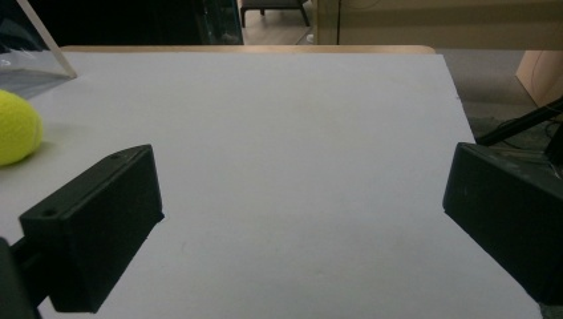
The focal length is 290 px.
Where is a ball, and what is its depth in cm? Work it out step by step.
Position in the image: (16, 125)
Edges: (21, 97), (21, 160)
Apparent span = 160 - 97 = 63 px
Actual span ≈ 5.5 cm
Distance = focal length * actual span / apparent span = 290 * 5.5 / 63 = 25.3 cm
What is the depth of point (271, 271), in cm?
15.1
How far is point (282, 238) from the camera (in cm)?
16.7
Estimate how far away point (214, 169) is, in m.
0.224
